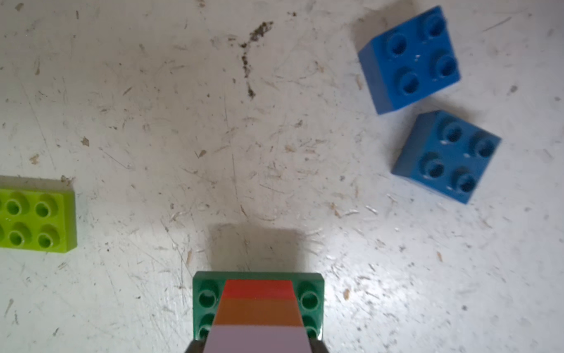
<question>How far is the surface at (x=117, y=6) from where the picture was taken?
A: 28.9 cm
B: 13.9 cm</question>
<answer>B</answer>
<question>Please tell me the depth of the surface at (x=152, y=310) as seen from the camera.
A: 15.5 cm
B: 9.9 cm</question>
<answer>A</answer>
<question>What's the range from the camera to the surface at (x=563, y=107)?
A: 15.5 cm
B: 10.0 cm</question>
<answer>A</answer>
<question>Depth-wise, the surface at (x=556, y=309) or the surface at (x=451, y=138): which comes first?
A: the surface at (x=556, y=309)
B: the surface at (x=451, y=138)</question>
<answer>B</answer>
<question>How much distance separates the camera from the surface at (x=370, y=342)?
A: 8.4 cm
B: 16.4 cm</question>
<answer>B</answer>
<question>How far does the surface at (x=346, y=126) lie from the point of view of this shot?
A: 10.1 cm
B: 15.1 cm</question>
<answer>B</answer>
<question>How distant is the surface at (x=370, y=342) from the surface at (x=152, y=310)?
A: 13.2 cm
B: 3.2 cm
C: 1.6 cm
D: 6.5 cm</question>
<answer>A</answer>
